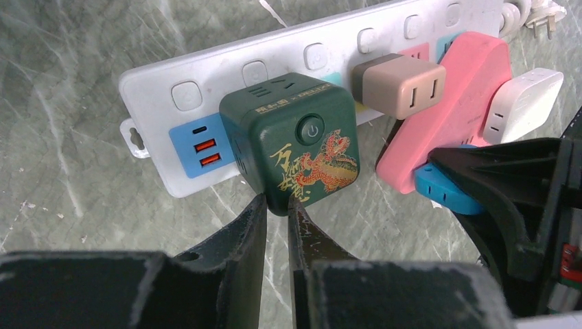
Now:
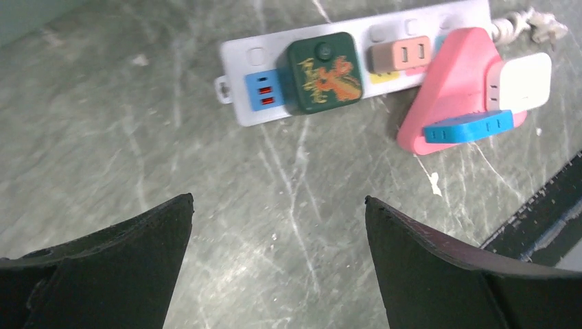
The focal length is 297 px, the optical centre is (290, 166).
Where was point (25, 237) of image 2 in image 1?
out of view
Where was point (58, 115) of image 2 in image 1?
out of view
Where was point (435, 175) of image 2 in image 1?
hidden
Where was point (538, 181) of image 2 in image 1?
hidden
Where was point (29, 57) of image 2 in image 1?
out of view
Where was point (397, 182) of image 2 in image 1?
[392, 207]
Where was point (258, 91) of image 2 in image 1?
[194, 149]
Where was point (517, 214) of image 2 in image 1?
hidden
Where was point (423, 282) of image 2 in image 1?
on the gripper
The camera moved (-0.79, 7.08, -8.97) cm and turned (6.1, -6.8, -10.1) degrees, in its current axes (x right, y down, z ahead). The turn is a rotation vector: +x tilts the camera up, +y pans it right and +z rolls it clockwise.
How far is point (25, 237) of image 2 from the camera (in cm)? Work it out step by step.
In image 1: out of view, so can't triangulate
Estimated depth ≈ 27.3 cm
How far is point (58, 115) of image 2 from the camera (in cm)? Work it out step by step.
In image 1: out of view, so can't triangulate
Estimated depth ≈ 26.7 cm
